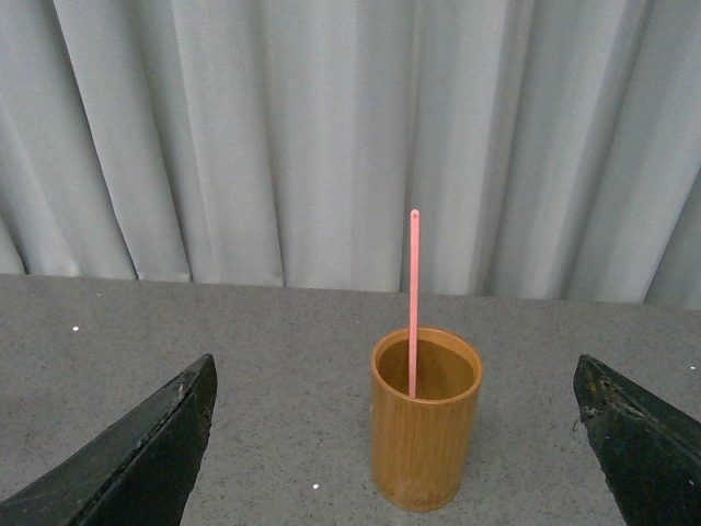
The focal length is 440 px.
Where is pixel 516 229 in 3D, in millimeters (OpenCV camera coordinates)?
(238, -56, 626)

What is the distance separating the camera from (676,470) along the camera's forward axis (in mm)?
72

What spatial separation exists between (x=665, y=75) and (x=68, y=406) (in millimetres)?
764

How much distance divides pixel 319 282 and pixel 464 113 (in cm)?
30.9

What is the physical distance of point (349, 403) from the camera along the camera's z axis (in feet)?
1.496

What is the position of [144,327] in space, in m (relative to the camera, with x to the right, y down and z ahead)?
(-0.271, 0.077, 0.568)

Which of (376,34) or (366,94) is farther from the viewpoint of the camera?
(366,94)

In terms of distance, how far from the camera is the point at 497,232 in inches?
24.79

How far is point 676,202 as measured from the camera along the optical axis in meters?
0.555

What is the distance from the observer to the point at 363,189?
1.834ft

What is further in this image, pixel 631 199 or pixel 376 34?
pixel 631 199

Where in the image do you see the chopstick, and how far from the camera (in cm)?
(415, 297), 34.9 cm

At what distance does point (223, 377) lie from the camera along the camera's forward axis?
490 mm

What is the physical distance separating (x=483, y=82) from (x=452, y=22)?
0.073 metres

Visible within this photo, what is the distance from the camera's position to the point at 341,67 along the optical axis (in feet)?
1.632

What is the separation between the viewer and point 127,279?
66.2 cm

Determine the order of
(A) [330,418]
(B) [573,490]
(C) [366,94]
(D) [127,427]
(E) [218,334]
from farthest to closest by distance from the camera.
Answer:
(E) [218,334]
(C) [366,94]
(A) [330,418]
(B) [573,490]
(D) [127,427]

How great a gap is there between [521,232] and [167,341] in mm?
503
